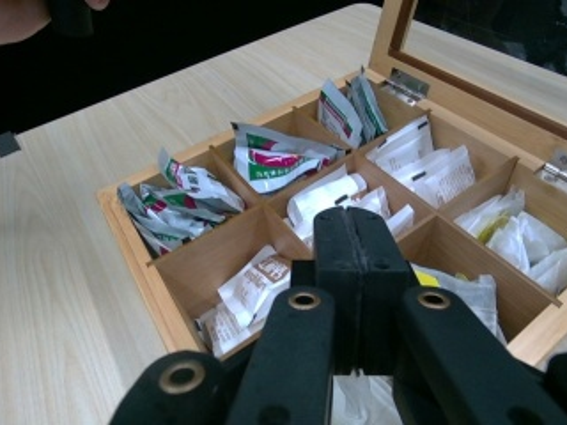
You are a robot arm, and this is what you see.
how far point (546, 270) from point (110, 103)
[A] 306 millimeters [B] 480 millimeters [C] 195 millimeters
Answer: [B]
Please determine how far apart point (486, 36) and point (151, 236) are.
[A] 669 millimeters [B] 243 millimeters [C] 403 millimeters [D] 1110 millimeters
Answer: [B]
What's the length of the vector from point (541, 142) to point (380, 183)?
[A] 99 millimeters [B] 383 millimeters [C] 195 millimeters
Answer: [A]
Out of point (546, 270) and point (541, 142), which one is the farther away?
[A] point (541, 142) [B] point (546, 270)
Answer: [A]
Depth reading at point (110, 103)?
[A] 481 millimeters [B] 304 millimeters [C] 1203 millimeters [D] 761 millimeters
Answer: [A]
